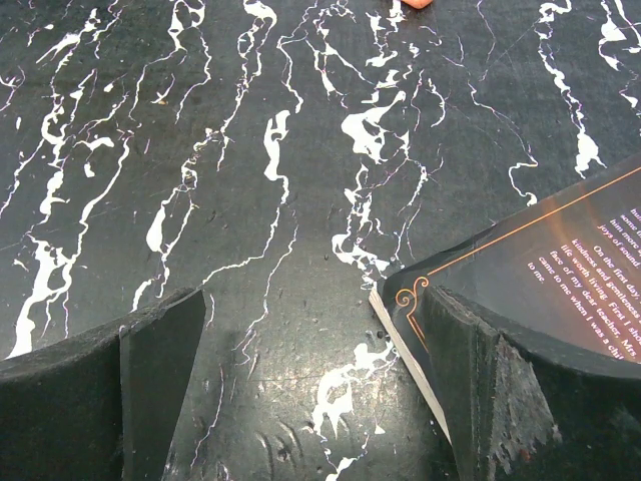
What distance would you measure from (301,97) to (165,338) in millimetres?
183

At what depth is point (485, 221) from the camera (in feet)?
0.667

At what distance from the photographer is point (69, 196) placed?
22.2 cm

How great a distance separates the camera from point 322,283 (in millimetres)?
192

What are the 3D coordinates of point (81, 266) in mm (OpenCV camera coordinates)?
(-124, 11, 202)

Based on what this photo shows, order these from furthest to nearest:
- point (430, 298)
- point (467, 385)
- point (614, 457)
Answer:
point (430, 298)
point (467, 385)
point (614, 457)

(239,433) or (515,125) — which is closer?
(239,433)

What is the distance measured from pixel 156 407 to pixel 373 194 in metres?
0.148

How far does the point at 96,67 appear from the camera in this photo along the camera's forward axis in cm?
26.9

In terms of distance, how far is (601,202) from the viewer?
18.7 centimetres

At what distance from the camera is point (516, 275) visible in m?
0.174

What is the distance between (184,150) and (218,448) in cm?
16.1

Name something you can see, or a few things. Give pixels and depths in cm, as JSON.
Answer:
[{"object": "dark book", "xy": [562, 260], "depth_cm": 17.6}]

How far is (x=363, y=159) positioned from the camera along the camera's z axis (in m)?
0.224

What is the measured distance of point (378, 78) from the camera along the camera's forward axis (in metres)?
0.252

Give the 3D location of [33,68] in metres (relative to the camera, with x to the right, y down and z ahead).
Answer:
(-0.200, -0.122, 0.271)

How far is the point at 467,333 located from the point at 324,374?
0.265 feet

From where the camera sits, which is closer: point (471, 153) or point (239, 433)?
point (239, 433)
